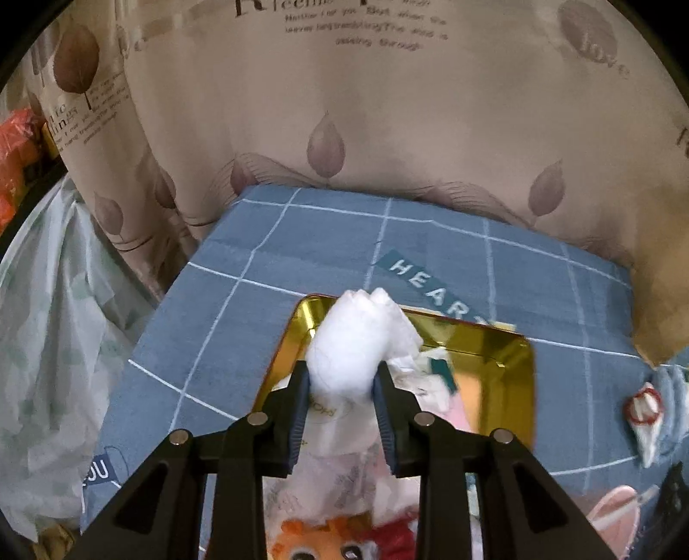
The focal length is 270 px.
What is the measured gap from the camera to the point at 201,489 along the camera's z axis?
0.182ft

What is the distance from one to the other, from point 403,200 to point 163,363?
1.084 feet

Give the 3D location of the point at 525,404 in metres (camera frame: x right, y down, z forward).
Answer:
(0.125, 0.073, 0.136)

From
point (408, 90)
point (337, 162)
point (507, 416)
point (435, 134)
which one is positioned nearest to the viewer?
point (507, 416)

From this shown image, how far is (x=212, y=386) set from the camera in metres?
0.198

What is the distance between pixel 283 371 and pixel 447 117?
0.949ft

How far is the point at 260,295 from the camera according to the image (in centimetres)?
24.9

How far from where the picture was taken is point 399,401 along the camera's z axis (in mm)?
87

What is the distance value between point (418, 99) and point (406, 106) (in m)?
0.016

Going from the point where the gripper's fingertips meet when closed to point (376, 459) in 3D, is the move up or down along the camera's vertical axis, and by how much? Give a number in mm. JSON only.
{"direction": "down", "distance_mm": 70}

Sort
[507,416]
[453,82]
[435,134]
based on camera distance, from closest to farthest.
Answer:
[507,416] < [453,82] < [435,134]

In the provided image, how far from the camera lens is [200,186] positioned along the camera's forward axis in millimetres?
345

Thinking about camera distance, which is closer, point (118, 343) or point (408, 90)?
point (408, 90)

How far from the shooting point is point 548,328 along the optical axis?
0.206 m

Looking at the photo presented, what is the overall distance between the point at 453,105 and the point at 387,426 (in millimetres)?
289

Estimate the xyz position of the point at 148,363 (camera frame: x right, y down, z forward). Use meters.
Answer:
(-0.186, 0.064, 0.201)

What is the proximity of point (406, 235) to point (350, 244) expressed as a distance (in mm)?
63

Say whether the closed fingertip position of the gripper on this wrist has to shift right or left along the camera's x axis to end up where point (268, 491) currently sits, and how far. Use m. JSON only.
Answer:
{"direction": "left", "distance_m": 0.042}

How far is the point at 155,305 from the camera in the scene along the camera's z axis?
0.605 m

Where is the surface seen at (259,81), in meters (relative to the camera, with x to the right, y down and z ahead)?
(-0.095, -0.253, 0.223)

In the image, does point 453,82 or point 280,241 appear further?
point 280,241

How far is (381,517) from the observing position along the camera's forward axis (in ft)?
0.369

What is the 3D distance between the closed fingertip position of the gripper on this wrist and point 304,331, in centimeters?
7.2

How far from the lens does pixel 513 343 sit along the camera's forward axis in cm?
16.2

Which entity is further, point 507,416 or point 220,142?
point 220,142

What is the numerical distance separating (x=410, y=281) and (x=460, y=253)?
0.237 ft

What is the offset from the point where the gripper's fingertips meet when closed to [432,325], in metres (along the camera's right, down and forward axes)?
(0.068, -0.014, 0.054)
